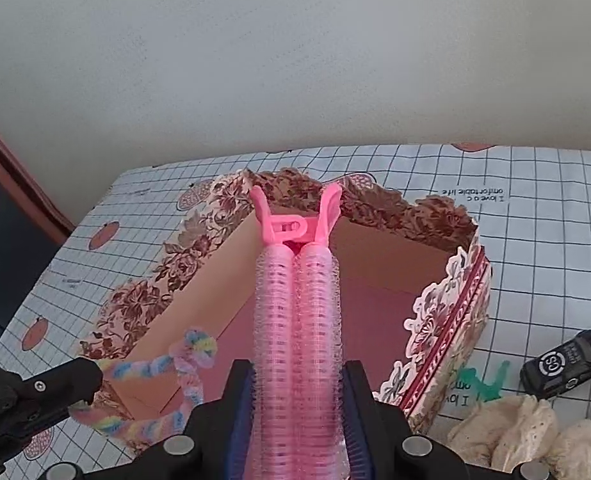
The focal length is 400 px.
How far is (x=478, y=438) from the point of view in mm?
195

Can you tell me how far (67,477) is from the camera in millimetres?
58

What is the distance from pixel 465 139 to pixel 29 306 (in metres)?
0.787

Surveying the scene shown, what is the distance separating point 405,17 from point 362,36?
6.6 centimetres

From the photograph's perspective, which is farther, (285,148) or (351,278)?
(285,148)

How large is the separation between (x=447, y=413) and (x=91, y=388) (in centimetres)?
23.5

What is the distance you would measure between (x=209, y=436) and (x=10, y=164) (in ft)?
5.382

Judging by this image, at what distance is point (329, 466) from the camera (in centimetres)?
10.6

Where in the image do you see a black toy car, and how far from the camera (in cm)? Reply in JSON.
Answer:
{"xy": [567, 364], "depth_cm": 20.8}

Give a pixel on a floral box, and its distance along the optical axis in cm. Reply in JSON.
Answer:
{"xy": [446, 310], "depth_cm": 20.3}

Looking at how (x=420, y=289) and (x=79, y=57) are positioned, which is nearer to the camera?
(x=420, y=289)

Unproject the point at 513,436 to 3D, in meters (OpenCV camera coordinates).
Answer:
(0.117, 0.102, 0.167)

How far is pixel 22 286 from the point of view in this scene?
50.62 inches

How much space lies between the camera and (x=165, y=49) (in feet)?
1.968

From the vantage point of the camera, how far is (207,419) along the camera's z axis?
85mm

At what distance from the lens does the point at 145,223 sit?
613 millimetres

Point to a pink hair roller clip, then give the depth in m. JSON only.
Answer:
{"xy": [296, 329], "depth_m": 0.121}

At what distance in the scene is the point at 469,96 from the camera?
452 mm

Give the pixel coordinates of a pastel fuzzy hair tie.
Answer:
(158, 367)

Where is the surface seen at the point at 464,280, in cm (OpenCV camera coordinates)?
(10.0, 2.3, 21.7)

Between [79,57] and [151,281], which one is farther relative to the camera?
[79,57]
